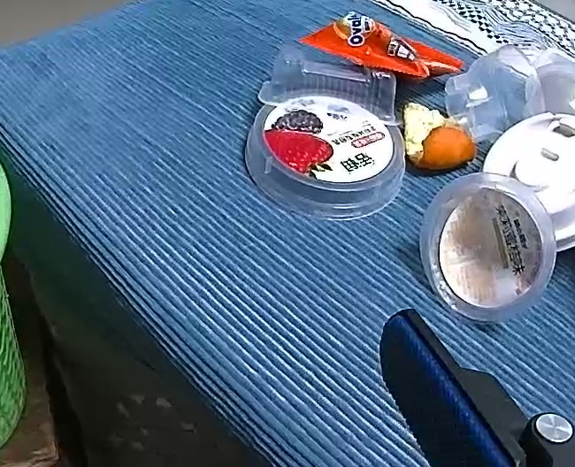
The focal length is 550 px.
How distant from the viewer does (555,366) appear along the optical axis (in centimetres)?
24.5

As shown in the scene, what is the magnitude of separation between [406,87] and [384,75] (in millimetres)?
54

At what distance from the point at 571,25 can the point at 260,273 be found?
47.1 centimetres

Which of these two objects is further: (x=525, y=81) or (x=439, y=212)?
(x=525, y=81)

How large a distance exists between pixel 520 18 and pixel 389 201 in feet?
1.076

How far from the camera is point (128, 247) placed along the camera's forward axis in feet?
0.856

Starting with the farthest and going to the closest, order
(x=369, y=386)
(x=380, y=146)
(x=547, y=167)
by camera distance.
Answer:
1. (x=380, y=146)
2. (x=547, y=167)
3. (x=369, y=386)

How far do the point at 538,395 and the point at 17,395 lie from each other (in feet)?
1.293

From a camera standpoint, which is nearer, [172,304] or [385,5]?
[172,304]

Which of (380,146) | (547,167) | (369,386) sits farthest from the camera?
(380,146)

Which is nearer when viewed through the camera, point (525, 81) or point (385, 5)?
point (525, 81)

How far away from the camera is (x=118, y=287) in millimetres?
251

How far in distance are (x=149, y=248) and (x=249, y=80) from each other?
0.514ft

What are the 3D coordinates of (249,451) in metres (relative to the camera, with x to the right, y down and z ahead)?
(-0.012, 0.093, 0.220)

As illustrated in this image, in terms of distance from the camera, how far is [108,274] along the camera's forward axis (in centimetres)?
25.4

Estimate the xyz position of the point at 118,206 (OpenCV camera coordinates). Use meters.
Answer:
(-0.087, -0.014, 0.275)

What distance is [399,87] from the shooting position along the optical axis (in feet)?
1.207

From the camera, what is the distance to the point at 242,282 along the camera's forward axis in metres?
0.256

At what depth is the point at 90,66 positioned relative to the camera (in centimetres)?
35.0

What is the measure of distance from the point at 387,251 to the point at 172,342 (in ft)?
0.383

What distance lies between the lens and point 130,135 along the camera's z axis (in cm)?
31.0

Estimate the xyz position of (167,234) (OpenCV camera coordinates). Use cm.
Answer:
(-6.0, 0.1, 26.9)

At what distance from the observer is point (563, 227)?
9.87 inches
